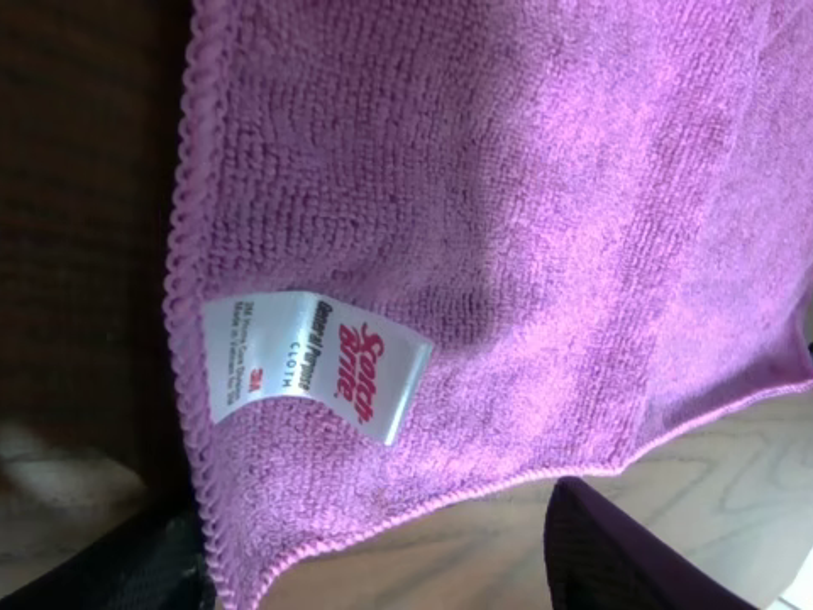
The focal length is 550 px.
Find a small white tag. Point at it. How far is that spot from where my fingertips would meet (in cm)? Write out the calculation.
Where the fingertips would meet: at (376, 500), depth ≈ 9.5 cm
Small white tag: at (297, 344), depth ≈ 8.4 cm
Ahead = object depth − fingertip depth = 8.4 − 9.5 = -1.1 cm
Right of the fingertips ≈ -1.2 cm
Down from the fingertips ≈ -2.8 cm
Straight-line distance = √(ahead² + right² + down²) = √((-1.1)² + (-1.2)² + (-2.8)²) = 3.2 cm
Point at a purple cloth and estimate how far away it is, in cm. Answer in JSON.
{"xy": [556, 177], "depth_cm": 11.3}
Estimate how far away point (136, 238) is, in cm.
7.3
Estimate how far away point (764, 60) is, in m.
0.153
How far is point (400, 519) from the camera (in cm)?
12.2
